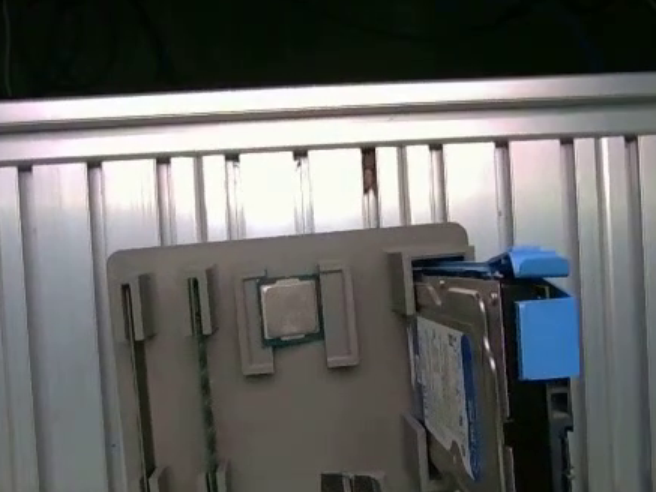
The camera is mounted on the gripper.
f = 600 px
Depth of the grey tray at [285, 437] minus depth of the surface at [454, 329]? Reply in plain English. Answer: My estimate is 4 inches.
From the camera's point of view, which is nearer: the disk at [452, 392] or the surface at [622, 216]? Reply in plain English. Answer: The disk at [452, 392] is the nearer one.
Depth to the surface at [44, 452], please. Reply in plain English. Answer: About 13 inches.
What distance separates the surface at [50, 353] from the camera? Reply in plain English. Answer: The surface at [50, 353] sits about 13 inches away.
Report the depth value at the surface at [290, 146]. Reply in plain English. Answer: 14 inches.
